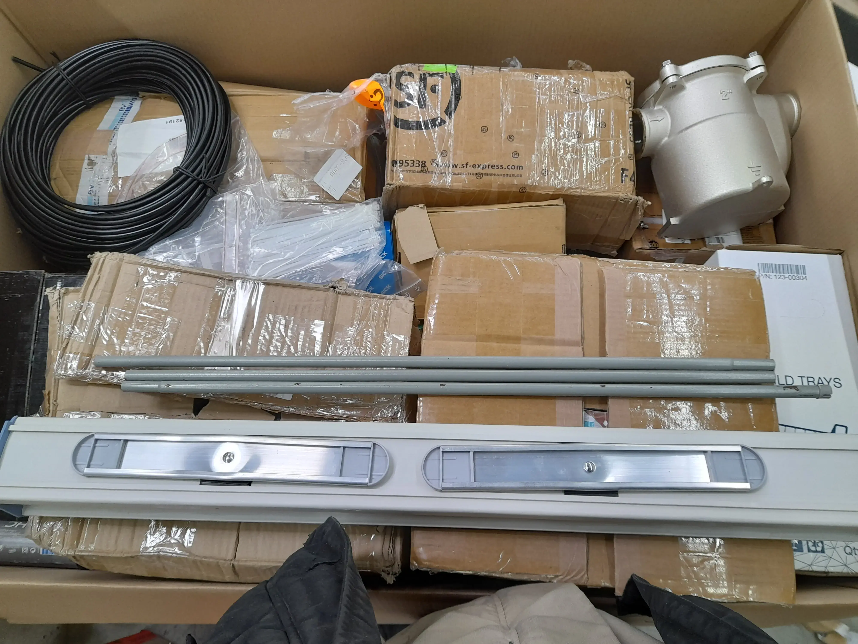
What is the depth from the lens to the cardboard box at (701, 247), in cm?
102.8
